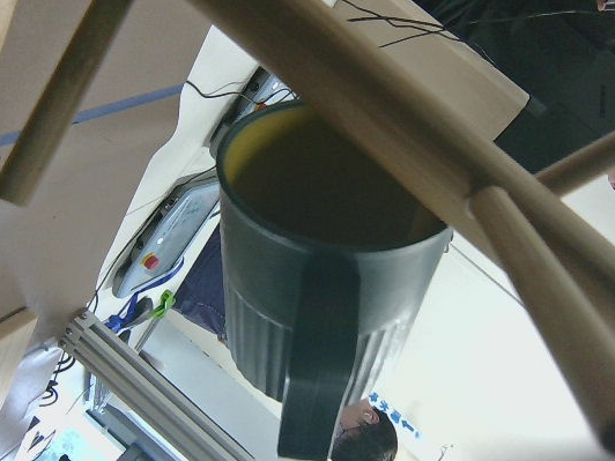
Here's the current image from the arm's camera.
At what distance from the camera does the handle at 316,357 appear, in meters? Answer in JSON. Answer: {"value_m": 0.139}
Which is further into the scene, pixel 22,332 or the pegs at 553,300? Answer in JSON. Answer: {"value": "pixel 22,332"}
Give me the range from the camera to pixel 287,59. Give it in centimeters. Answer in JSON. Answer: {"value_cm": 14.2}
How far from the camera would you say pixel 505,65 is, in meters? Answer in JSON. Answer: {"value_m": 1.316}
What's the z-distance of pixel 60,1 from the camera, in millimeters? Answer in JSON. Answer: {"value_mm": 311}
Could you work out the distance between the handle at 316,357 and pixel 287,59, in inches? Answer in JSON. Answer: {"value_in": 3.1}
